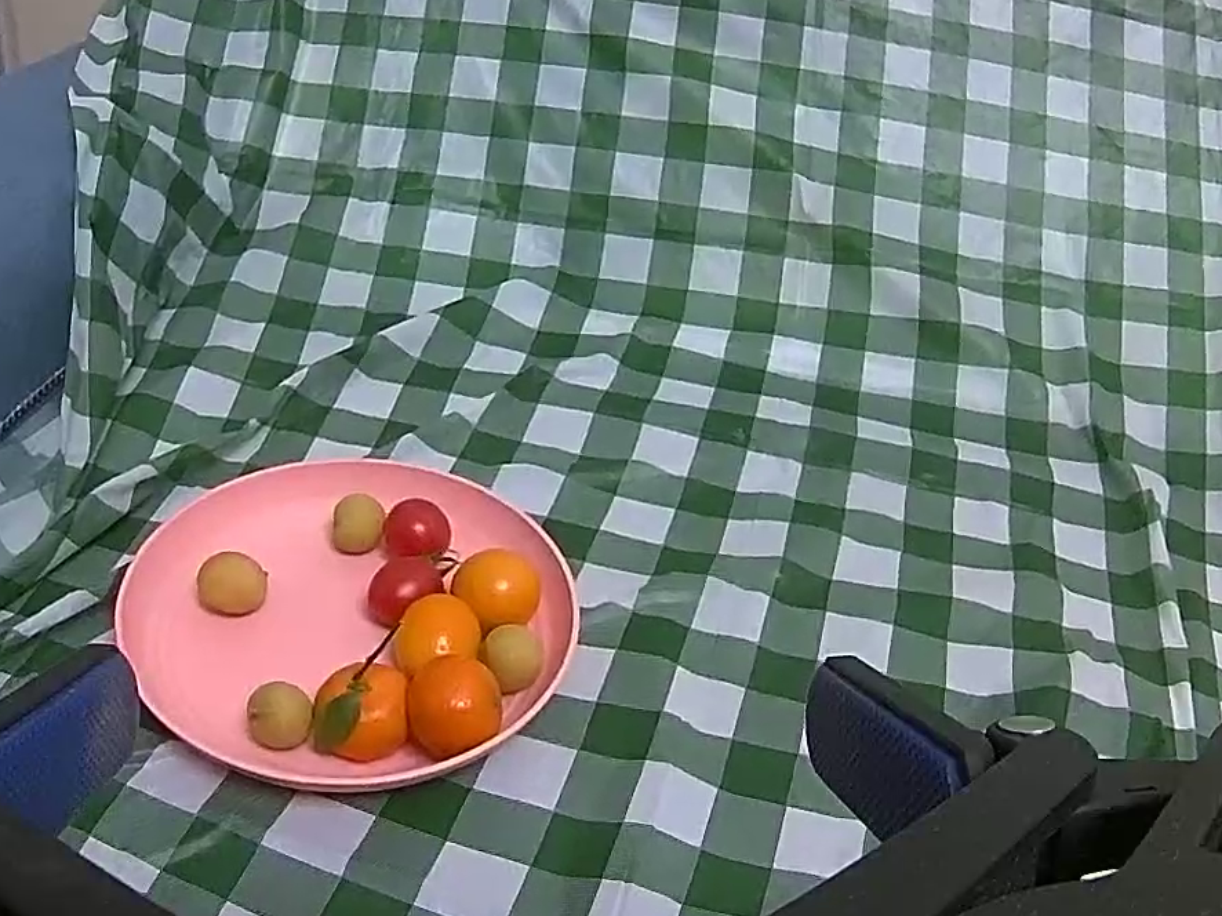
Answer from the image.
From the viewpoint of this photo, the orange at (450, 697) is 37.7 centimeters away.
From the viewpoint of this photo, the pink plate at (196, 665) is 42.5 centimeters away.
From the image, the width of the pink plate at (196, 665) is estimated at 19.6 centimeters.
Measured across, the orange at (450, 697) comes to 3.6 centimeters.
